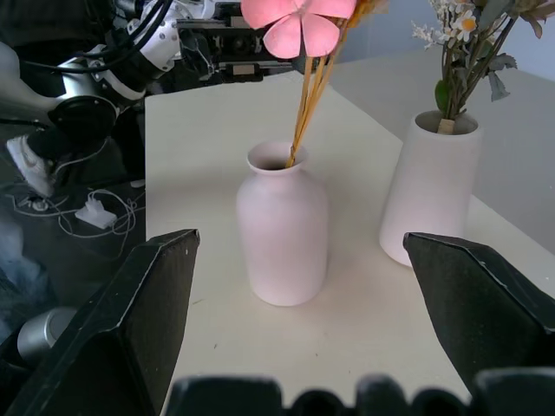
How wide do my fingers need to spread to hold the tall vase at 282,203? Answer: 7.0 centimetres
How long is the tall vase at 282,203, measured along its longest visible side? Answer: 14.0 centimetres
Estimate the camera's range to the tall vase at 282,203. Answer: 24.7 centimetres
